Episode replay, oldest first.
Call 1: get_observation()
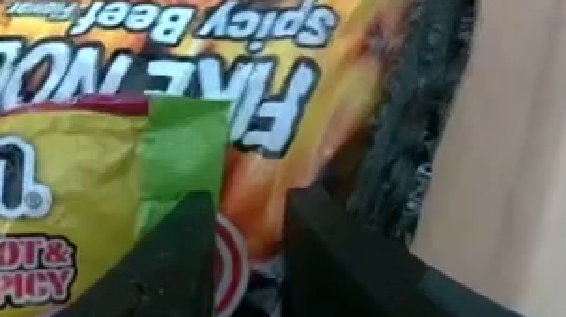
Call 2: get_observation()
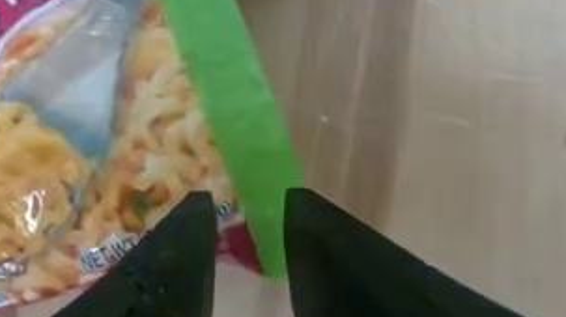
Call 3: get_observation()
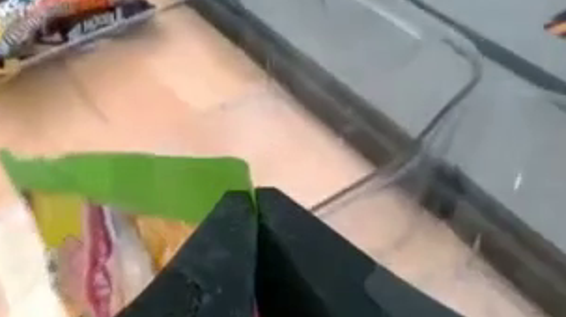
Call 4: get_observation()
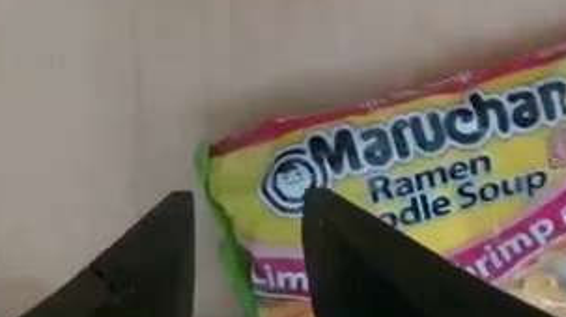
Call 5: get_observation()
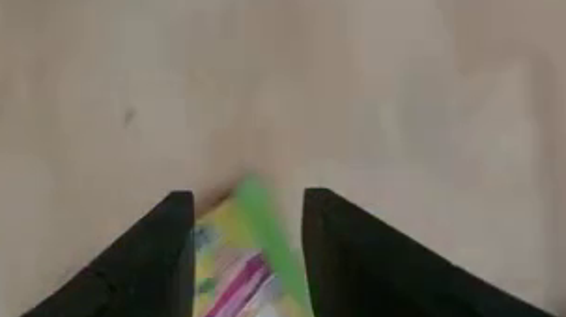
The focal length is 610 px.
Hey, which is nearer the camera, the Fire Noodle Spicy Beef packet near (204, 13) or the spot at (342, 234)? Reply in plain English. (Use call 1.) The closer one is the spot at (342, 234).
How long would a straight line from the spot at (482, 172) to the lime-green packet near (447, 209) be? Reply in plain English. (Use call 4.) Just about 1.6 centimeters.
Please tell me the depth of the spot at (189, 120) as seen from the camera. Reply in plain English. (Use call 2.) Around 11.0 centimeters.
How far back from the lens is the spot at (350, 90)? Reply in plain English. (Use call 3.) Around 38.6 centimeters.
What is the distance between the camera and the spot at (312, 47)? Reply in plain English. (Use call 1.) I'd estimate 10.9 centimeters.
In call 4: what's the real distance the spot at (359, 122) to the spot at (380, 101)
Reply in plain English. 1.1 centimeters
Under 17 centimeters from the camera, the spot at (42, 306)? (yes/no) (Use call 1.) Yes.
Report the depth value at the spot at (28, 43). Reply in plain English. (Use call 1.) Looks like 11.5 centimeters.
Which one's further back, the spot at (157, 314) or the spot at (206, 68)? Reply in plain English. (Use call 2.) It would be the spot at (206, 68).
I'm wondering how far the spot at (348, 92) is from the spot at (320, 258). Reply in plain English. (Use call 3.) Best guess: 31.4 centimeters.
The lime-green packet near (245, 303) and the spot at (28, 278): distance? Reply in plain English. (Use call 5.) I get 13.5 centimeters.
